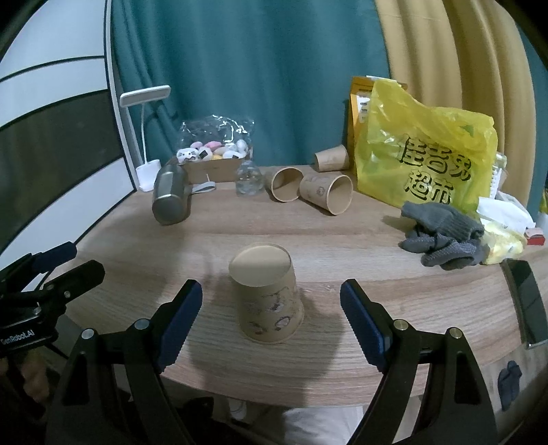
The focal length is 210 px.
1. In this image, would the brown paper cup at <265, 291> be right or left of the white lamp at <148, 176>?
Right.
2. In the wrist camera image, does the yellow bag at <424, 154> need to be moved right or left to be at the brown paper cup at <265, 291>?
Left.
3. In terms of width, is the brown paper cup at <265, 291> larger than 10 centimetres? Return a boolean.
False
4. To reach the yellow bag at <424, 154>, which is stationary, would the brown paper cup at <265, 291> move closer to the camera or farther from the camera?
Farther.
